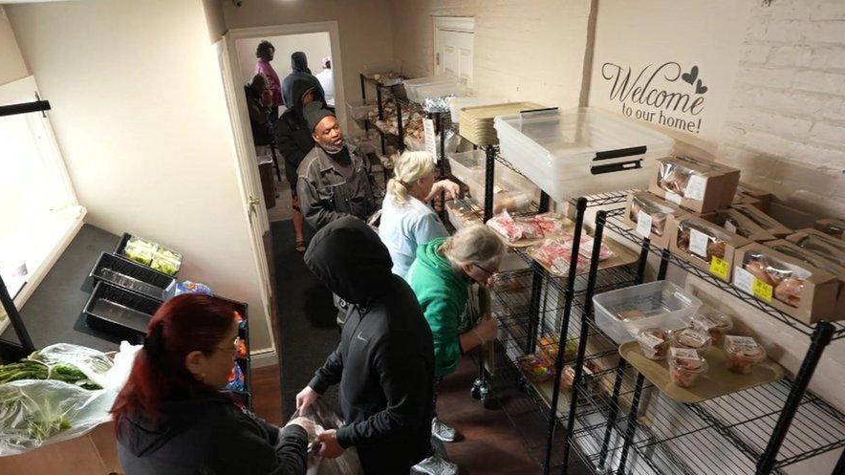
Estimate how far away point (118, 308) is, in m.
2.20
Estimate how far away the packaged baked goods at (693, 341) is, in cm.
145.8
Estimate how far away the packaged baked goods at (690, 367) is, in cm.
137.7
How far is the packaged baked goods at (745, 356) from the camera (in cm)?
140.6
